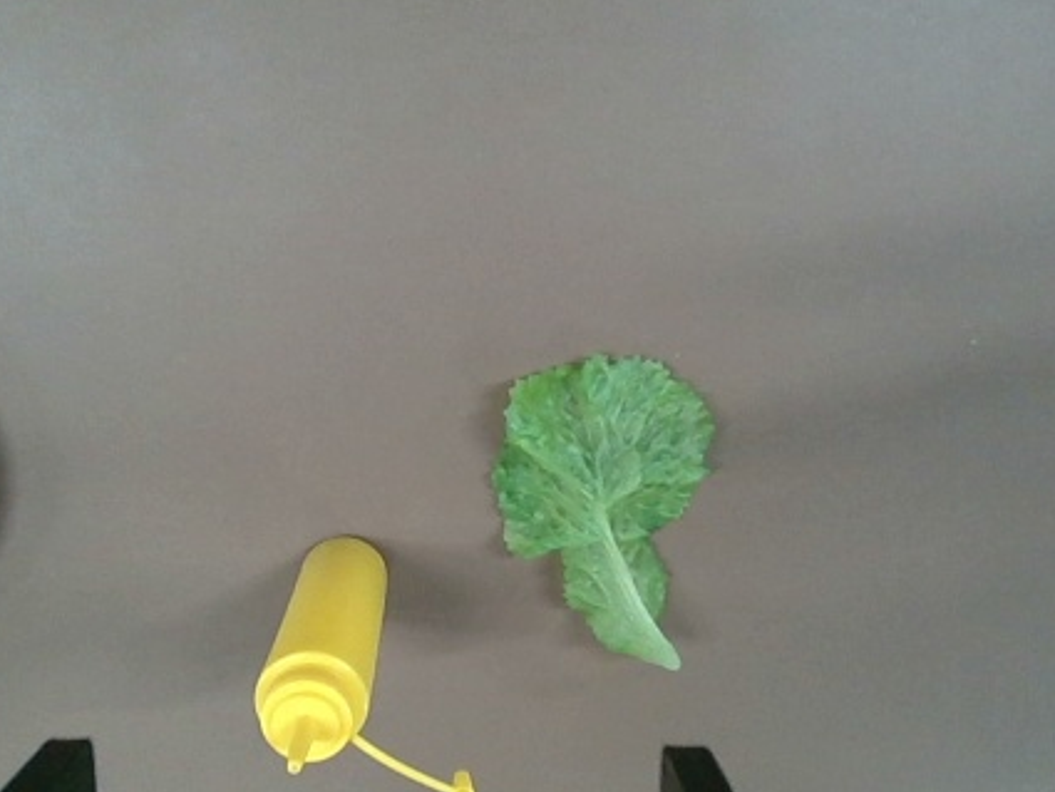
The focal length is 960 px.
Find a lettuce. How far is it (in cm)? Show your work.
Location: (606, 477)
Endpoints: (578, 615), (618, 357)
Apparent span = sqrt((618 - 578)**2 + (615 - 357)**2) = 261 px
Physical span ~ 14.0 cm
Depth = focal length * physical span / apparent span = 960 * 14.0 / 261 = 51.5 cm
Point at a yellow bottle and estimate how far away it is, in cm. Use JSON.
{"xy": [328, 649], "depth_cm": 40.4}
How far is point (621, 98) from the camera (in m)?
0.47
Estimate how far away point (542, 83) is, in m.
0.46
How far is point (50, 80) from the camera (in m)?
0.46
